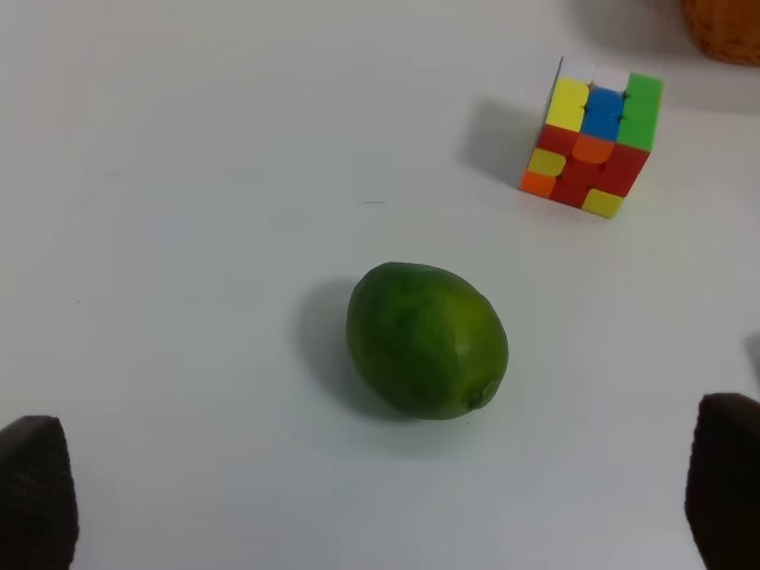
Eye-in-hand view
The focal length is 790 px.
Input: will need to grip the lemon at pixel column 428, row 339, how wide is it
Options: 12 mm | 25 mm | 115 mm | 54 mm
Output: 54 mm
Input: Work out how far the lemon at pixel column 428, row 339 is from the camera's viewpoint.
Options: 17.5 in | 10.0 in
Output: 10.0 in
